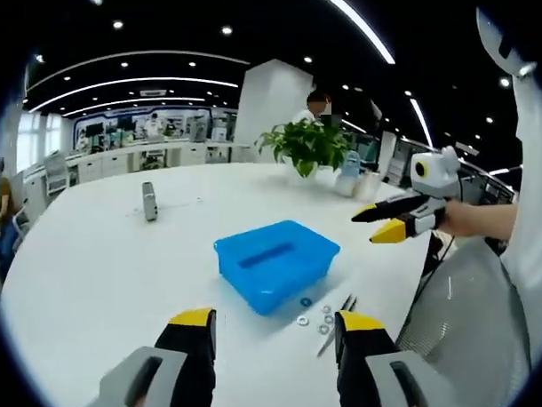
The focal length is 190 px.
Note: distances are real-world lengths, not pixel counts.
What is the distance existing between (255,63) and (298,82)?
1067 millimetres

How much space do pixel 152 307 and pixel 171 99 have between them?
5.638 meters

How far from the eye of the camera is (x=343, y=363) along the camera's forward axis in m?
0.057

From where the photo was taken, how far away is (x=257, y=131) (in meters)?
2.933

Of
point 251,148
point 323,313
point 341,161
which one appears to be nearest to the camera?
point 323,313

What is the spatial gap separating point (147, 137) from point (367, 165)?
492.6cm

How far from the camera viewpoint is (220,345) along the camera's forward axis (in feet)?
0.514

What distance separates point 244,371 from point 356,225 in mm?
488

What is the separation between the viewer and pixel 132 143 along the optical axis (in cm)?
366.9

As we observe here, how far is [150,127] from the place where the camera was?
388.8 centimetres

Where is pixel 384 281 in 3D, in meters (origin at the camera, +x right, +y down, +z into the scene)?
(0.212, 0.142, 0.282)

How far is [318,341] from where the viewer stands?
0.565ft

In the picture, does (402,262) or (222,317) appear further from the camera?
(402,262)

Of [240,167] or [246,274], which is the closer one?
[246,274]

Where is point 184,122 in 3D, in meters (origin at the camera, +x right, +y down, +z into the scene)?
(-2.427, -2.323, 4.524)

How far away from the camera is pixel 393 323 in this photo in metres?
0.190

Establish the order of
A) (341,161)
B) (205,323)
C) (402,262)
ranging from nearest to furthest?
(205,323) < (402,262) < (341,161)

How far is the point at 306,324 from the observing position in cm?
19.6

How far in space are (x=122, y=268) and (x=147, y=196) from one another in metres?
0.186

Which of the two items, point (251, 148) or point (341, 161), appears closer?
point (341, 161)

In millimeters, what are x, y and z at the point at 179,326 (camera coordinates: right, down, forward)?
(-47, 61, 72)

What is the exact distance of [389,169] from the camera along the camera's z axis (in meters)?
5.473

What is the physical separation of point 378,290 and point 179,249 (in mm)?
366
